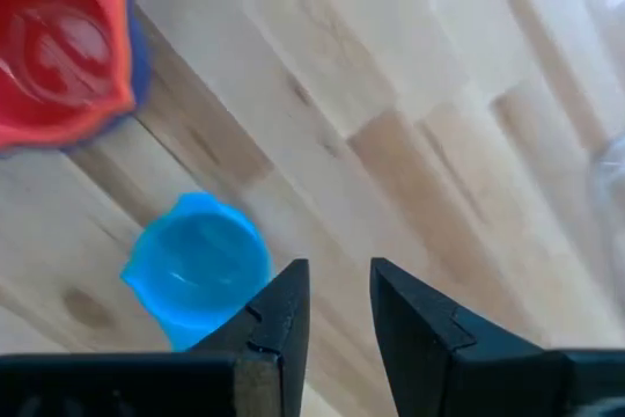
Q1. If the blue cup at pixel (197, 272) were exchanged with the red cup at pixel (31, 56), would the blue cup at pixel (197, 272) have to travel leftward in the camera's view?
A1. yes

Q2. If the red cup at pixel (31, 56) and the blue cup at pixel (197, 272) swapped places, which way would the red cup at pixel (31, 56) have to move across the image, right or left?
A2. right

Q3. Suppose the image is a map with north at the top. Is the blue cup at pixel (197, 272) north of the red cup at pixel (31, 56)?
A3. no

